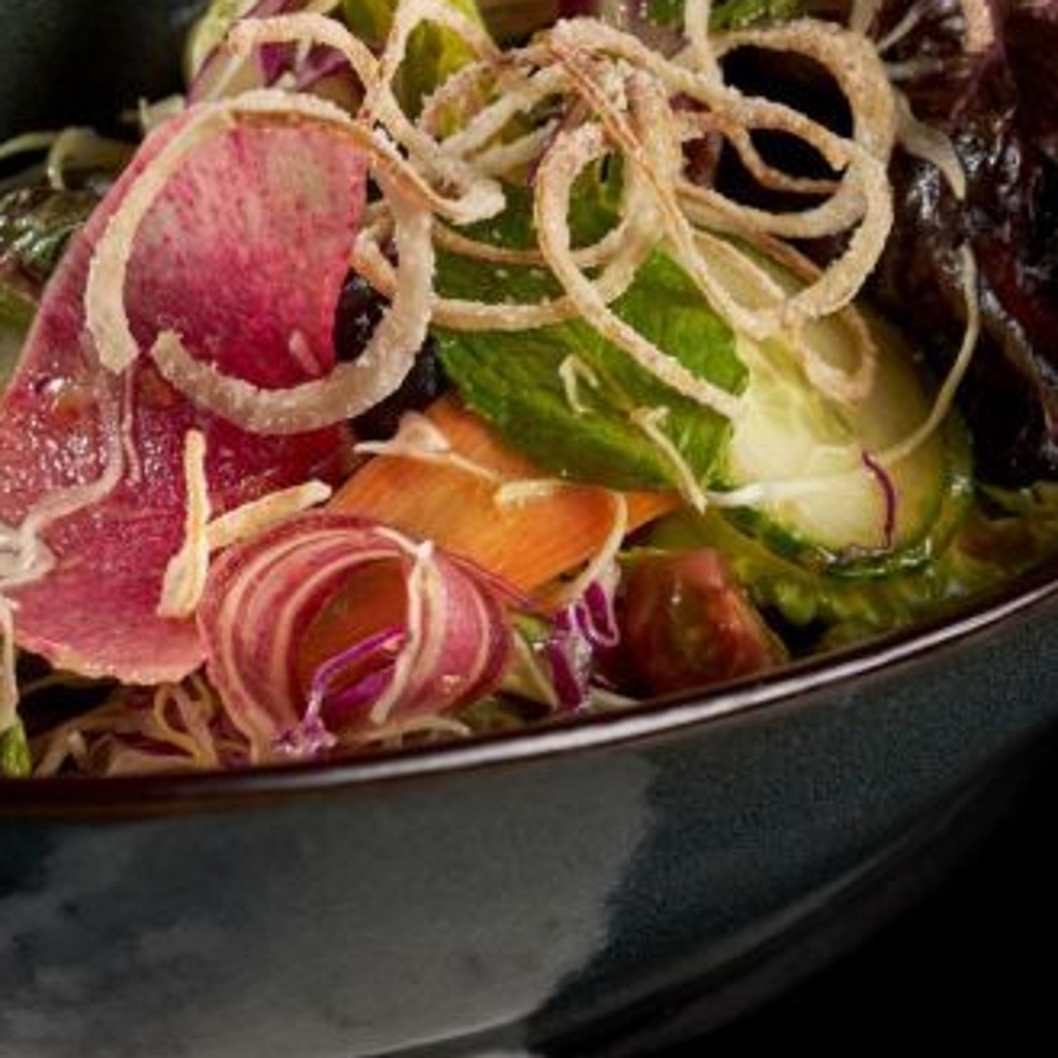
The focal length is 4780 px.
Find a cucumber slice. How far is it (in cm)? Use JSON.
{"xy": [840, 455], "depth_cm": 62.1}
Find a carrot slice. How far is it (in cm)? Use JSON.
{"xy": [483, 509], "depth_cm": 60.6}
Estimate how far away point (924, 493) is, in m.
0.63
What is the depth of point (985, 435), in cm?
63.9
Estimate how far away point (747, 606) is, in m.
0.61
